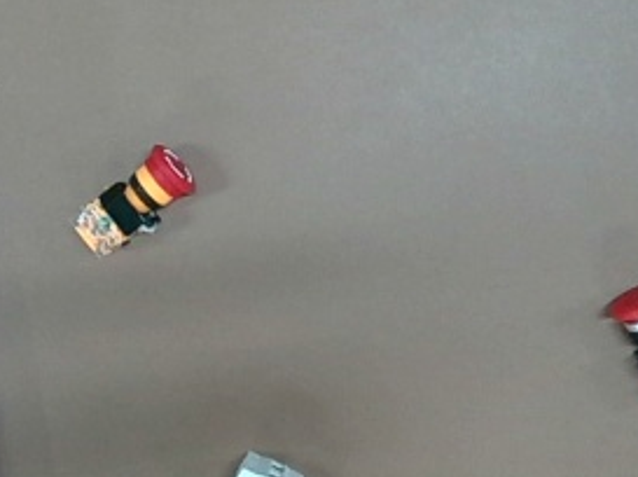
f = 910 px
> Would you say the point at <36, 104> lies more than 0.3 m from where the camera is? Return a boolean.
True
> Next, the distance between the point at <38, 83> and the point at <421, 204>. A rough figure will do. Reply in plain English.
That's roughly 0.27 m.
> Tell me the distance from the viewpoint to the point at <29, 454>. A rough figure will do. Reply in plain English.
Depth: 0.63 m.
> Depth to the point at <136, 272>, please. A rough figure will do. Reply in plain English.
0.61 m.
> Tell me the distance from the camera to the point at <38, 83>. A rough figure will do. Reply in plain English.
Its depth is about 0.60 m.
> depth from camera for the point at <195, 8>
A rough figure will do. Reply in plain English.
Around 0.59 m.
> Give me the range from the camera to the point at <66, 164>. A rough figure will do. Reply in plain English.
It's roughly 0.61 m from the lens.
